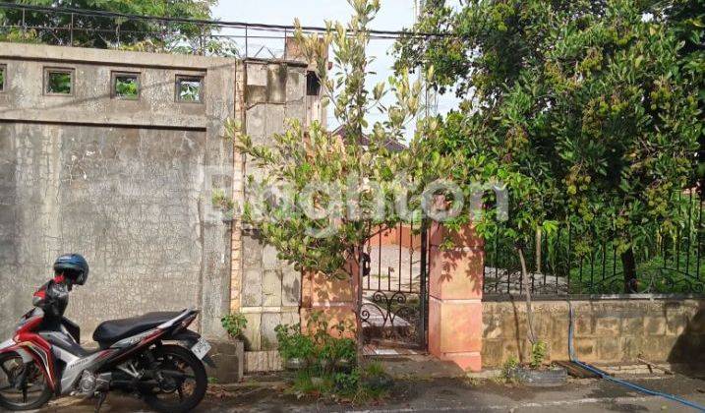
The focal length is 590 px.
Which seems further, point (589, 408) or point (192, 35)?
point (192, 35)

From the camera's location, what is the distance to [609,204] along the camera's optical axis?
6656 millimetres

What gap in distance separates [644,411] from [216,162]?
5.04m

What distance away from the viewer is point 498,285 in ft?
24.9

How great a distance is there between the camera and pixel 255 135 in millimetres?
6551

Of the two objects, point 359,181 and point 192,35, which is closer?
point 359,181

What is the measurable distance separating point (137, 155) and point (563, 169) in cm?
474

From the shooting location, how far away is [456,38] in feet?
26.1

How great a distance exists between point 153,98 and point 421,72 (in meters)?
3.20

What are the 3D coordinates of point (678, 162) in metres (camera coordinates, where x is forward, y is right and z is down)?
(6.11, 3.37, -0.45)

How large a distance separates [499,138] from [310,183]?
252cm

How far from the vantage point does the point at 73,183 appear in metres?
6.37

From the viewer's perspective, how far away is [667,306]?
724cm

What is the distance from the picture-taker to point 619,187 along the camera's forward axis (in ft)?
21.6

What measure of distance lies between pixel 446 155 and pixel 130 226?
3496mm

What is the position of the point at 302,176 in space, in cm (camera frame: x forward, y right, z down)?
(529, -45, -27)

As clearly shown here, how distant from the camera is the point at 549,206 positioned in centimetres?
666

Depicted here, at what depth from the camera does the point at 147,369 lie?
5309mm

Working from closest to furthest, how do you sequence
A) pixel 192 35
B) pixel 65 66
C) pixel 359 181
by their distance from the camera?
pixel 359 181 → pixel 65 66 → pixel 192 35

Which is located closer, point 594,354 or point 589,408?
point 589,408

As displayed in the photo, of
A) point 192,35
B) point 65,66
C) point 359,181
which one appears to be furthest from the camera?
point 192,35

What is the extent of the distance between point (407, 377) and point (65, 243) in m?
3.97

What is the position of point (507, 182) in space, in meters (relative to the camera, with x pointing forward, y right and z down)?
(6.26, 1.64, -0.26)
